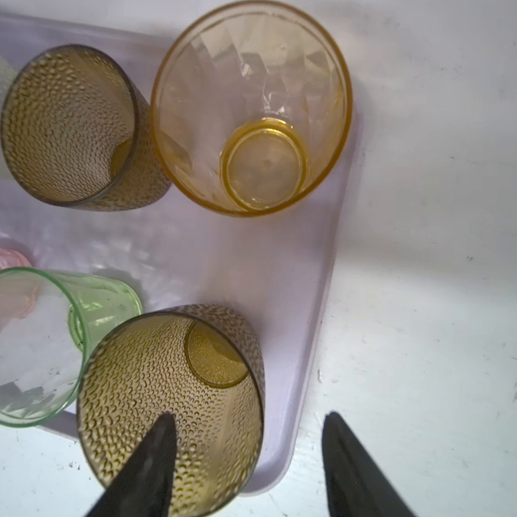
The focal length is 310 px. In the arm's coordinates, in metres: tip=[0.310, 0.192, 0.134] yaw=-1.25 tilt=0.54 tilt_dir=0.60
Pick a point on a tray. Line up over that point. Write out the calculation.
Tray: at (186, 253)
Spot straight below the gripper: (275, 340)
Gap right in the picture: about -0.063 m
Gap up in the picture: about 0.057 m
Picture right, in the arm's axes = (cos(yaw), sin(yaw)) = (cos(-1.25), sin(-1.25)) = (0.315, -0.949)
Picture up, in the arm's axes = (-sin(yaw), cos(yaw)) = (0.949, 0.315)
Move = gap right * picture right + gap up * picture up = -0.063 * (0.315, -0.949) + 0.057 * (0.949, 0.315) = (0.034, 0.078) m
Target = tip + move = (0.310, 0.192) + (0.034, 0.078) = (0.344, 0.270) m
Distance to move = sqrt(0.034^2 + 0.078^2) = 0.085 m
Lined up already (within 0.02 m)? 0.085 >= 0.02, so no
